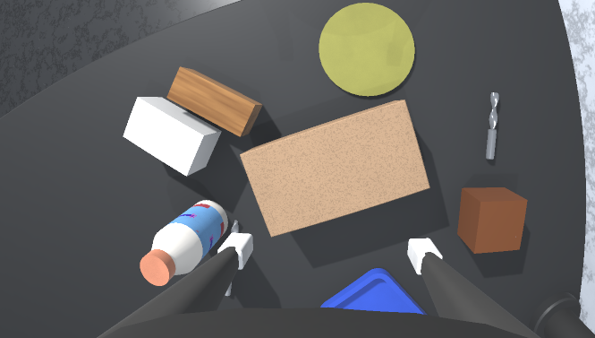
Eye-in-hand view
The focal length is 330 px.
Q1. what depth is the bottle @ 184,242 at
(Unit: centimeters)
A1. 29.2 cm.

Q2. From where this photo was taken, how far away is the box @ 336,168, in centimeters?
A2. 30.7 cm.

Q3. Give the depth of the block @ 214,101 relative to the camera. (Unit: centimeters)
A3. 33.3 cm.

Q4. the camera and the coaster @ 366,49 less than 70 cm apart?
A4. Yep.

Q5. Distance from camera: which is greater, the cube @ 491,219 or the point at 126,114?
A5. The point at 126,114.

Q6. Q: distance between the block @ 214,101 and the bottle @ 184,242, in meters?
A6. 0.143 m.

